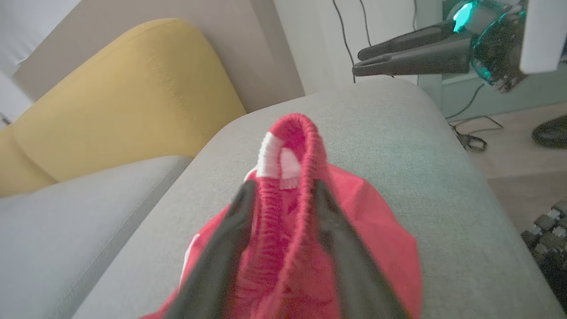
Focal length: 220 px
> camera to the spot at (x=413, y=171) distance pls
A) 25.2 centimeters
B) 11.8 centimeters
A
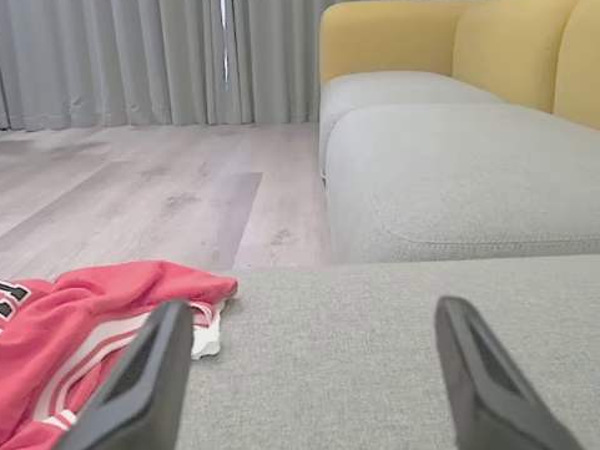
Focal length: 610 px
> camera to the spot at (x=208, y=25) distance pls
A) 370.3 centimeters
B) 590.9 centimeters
A
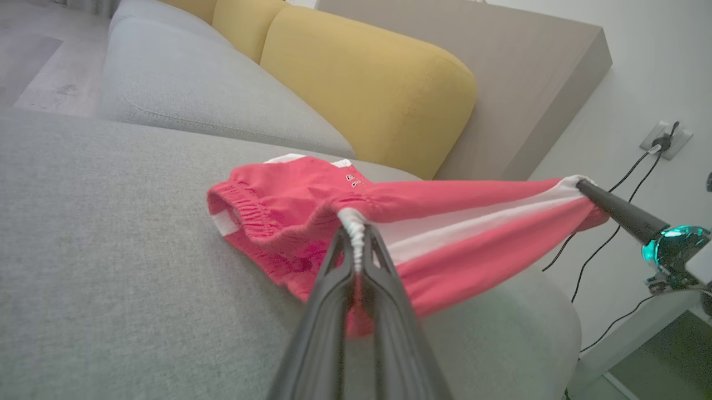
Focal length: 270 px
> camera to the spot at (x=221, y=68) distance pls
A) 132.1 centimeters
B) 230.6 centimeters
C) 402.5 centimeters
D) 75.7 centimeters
D
